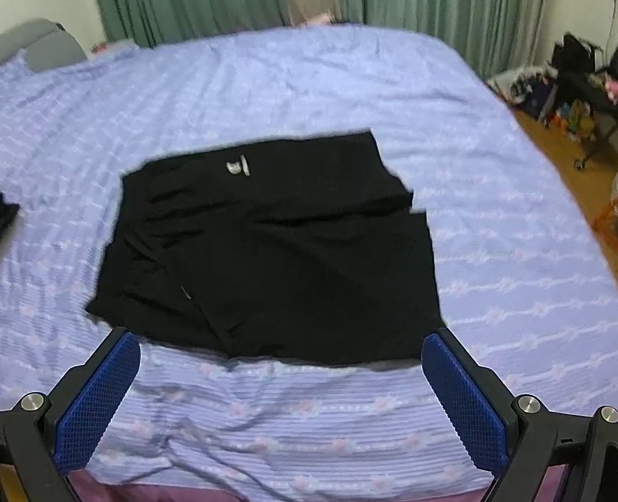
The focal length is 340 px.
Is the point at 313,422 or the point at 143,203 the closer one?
the point at 313,422

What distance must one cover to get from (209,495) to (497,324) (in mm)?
436

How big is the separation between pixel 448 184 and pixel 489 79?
2194mm

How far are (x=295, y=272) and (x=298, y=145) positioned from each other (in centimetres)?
29.8

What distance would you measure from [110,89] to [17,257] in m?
0.794

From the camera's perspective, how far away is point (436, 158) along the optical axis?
64.8 cm

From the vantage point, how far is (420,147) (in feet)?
2.199

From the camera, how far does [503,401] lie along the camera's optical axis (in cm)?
7.4

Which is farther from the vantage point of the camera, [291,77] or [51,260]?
[291,77]

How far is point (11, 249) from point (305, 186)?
64.8 cm

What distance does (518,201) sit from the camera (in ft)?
1.903

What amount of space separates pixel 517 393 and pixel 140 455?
1.580 feet

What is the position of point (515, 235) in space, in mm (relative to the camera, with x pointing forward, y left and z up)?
(523, -363, 21)

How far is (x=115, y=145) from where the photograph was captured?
715 mm

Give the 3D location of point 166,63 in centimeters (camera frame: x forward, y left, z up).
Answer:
(114.0, 56.4, 75.0)

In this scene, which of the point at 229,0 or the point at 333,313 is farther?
the point at 229,0

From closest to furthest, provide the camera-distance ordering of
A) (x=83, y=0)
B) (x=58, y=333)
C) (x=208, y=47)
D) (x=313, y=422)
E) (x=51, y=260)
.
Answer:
(x=313, y=422)
(x=58, y=333)
(x=51, y=260)
(x=208, y=47)
(x=83, y=0)

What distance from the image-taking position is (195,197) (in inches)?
22.17

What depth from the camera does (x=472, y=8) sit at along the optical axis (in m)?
1.707

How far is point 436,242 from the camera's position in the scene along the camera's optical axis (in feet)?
1.675

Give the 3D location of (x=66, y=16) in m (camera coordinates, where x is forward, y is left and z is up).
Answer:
(1.488, 1.641, 1.596)

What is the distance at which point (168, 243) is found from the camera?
0.504 meters

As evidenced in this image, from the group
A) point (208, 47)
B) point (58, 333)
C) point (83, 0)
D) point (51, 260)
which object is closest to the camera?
point (58, 333)
